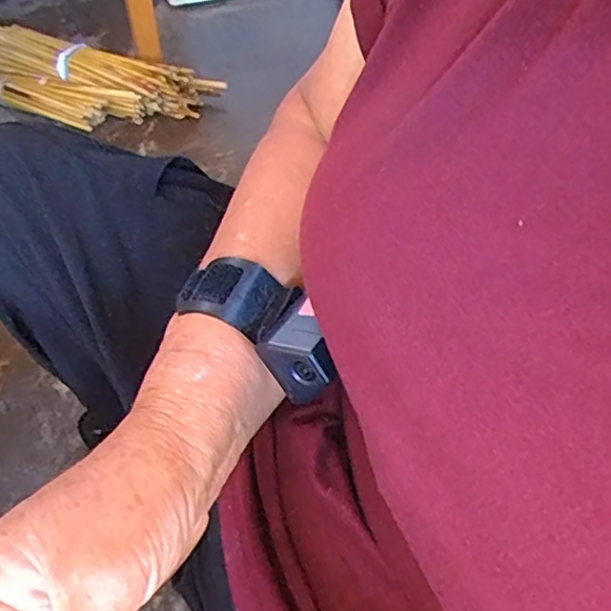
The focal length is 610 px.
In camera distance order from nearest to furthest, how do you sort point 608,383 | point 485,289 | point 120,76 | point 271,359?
point 608,383 → point 485,289 → point 271,359 → point 120,76

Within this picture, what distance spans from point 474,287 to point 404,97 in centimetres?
6.9

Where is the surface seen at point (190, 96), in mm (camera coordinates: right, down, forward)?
(-240, -438, 1276)

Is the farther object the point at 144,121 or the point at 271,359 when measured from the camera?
the point at 144,121

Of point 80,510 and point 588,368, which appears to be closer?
point 588,368

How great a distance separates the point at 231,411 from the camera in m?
0.26

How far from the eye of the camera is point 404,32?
0.694 ft

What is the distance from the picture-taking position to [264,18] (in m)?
1.51

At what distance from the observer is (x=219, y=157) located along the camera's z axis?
1191 mm

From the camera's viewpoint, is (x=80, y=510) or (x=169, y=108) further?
(x=169, y=108)

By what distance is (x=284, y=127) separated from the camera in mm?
343

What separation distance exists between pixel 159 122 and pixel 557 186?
119.6cm

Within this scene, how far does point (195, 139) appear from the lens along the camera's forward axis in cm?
123.5

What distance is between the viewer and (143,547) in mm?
199

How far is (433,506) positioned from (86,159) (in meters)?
0.39

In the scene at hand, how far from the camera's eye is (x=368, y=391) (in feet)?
0.69

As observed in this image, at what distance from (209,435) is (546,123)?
16.2cm

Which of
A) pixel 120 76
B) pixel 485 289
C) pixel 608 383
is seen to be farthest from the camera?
pixel 120 76

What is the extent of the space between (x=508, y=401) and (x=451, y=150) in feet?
0.26

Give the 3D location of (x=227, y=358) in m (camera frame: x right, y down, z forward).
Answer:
(-0.033, 0.022, 0.259)

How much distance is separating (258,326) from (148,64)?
1119 millimetres

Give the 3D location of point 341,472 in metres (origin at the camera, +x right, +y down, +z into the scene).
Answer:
(0.016, 0.075, 0.273)

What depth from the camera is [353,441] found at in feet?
0.89
